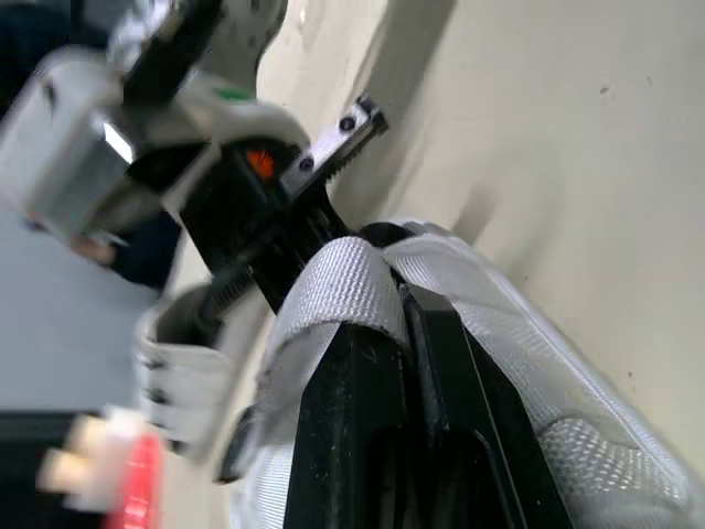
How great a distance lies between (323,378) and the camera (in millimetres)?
64

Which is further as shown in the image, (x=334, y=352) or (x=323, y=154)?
(x=323, y=154)

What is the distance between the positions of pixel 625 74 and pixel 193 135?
124 mm

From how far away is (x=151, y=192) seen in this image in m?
0.126

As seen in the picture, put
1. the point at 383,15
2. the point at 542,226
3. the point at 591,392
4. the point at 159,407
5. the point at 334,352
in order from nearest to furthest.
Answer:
1. the point at 334,352
2. the point at 591,392
3. the point at 542,226
4. the point at 383,15
5. the point at 159,407

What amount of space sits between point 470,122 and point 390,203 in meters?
0.055

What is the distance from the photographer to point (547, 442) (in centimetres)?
7.4

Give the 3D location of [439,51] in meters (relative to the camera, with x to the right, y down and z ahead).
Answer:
(0.040, -0.099, 0.200)

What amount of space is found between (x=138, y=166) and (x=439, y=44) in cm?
15.1

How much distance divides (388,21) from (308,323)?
0.226 m

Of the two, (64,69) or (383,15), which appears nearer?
(64,69)

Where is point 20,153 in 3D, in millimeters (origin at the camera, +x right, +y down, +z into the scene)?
(-86, -29, 111)

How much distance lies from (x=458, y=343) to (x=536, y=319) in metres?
0.055

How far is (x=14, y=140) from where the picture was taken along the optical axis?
0.111 m

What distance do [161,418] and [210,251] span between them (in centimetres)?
25.6

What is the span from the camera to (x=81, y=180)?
10.7 centimetres

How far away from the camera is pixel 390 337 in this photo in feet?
0.227

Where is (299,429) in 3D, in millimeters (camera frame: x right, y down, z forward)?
(-7, 23, 60)

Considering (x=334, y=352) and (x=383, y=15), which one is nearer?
(x=334, y=352)

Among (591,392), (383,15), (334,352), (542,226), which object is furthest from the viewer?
(383,15)

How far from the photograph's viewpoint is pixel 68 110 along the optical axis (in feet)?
0.335

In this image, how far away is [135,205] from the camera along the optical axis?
0.408 feet

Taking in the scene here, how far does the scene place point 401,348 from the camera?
0.069m
